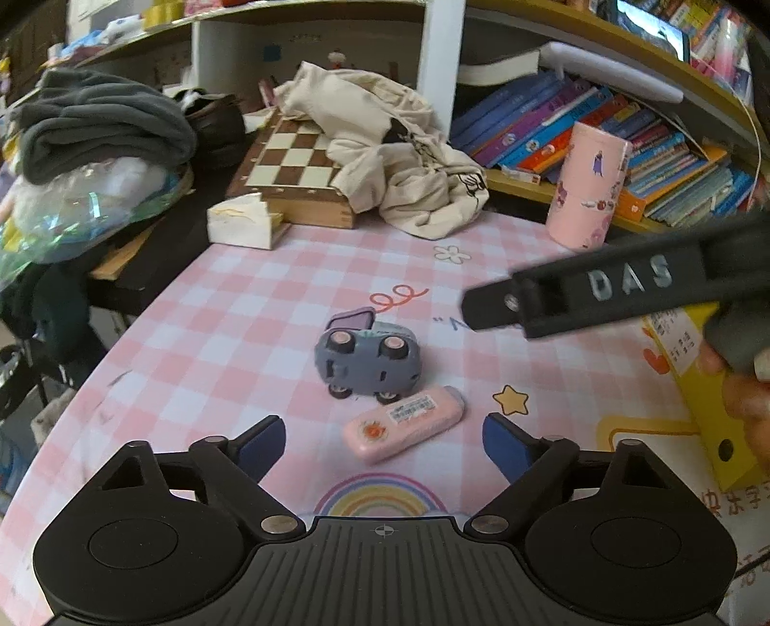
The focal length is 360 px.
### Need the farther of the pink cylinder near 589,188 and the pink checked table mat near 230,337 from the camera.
The pink cylinder is further away.

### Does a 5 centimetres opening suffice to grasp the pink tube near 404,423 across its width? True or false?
true

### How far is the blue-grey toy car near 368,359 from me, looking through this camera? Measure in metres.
Maybe 0.201 metres.

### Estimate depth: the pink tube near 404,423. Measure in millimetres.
Approximately 188 millimetres.

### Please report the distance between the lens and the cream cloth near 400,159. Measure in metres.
0.365 metres from the camera.

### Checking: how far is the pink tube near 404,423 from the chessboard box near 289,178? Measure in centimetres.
It's about 30.5 centimetres.

